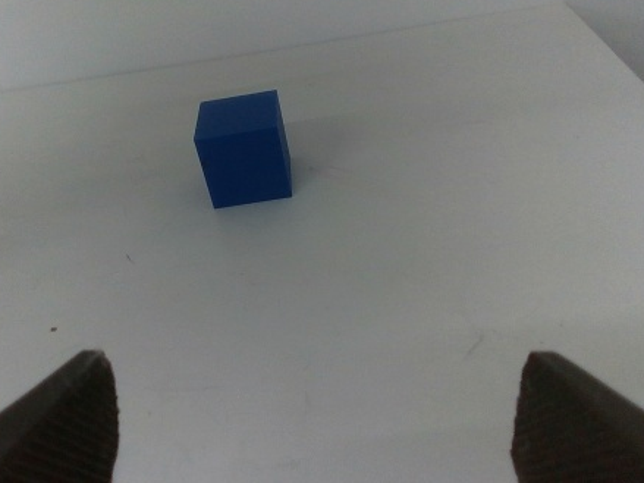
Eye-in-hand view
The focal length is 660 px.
1. Relative to my gripper, is the blue cube at (242, 147) on the left or the right?
[A] right
[B] left
B
2. How much more must the gripper move forward for its fingers to be level with the blue cube at (242, 147)?
[A] 6.0 cm
[B] 13.1 cm
[C] 28.7 cm
[D] 62.9 cm
C
